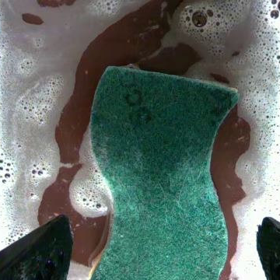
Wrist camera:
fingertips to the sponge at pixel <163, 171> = 3.4 centimetres
